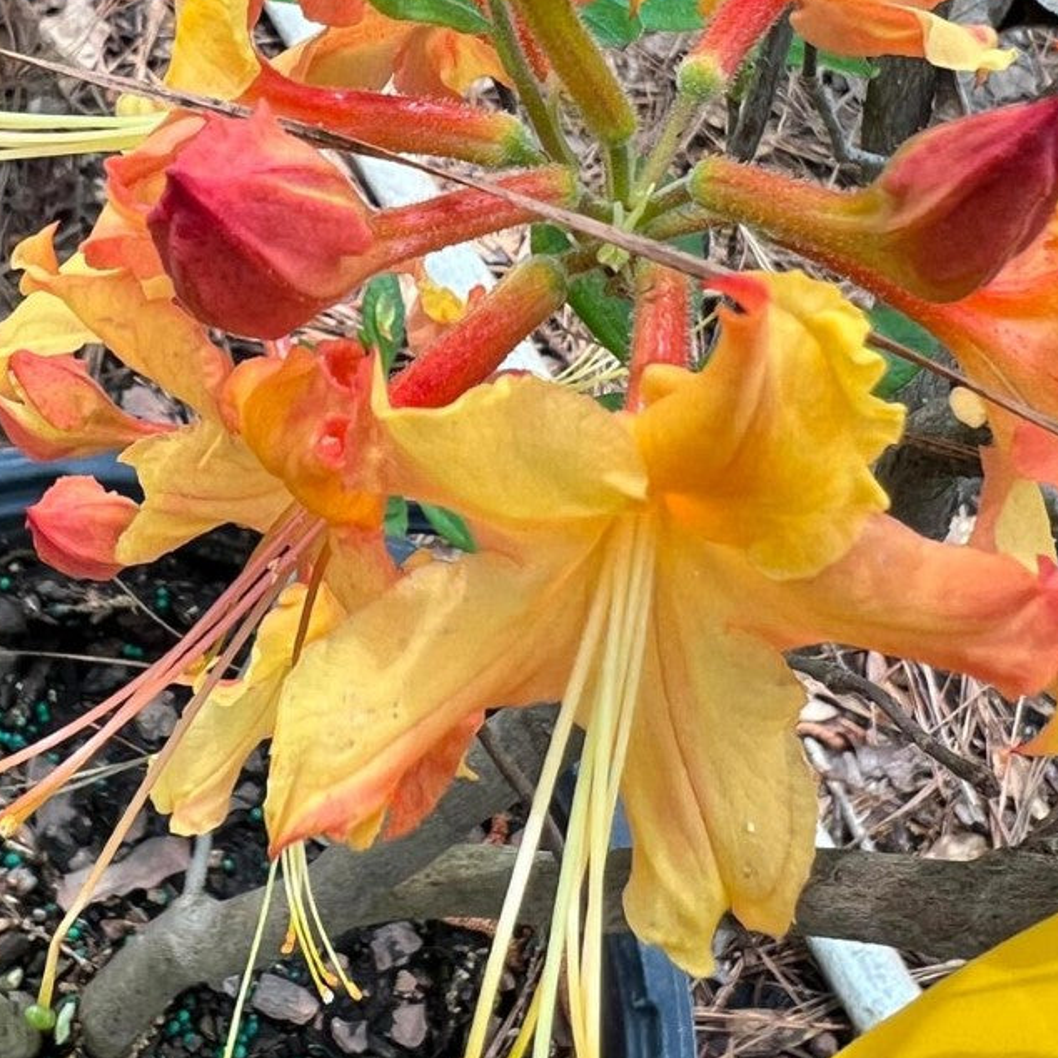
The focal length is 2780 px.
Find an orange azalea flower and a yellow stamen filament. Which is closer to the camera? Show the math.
Orange azalea flower: at (1037, 289), depth ≈ 22.2 cm
Yellow stamen filament: at (151, 776), depth ≈ 24.8 cm
Depths: 22.2 < 24.8
Answer: orange azalea flower
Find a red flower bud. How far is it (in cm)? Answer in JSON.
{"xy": [916, 204], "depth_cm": 21.2}
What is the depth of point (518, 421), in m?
0.20
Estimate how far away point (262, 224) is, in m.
0.21
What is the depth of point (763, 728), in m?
0.22
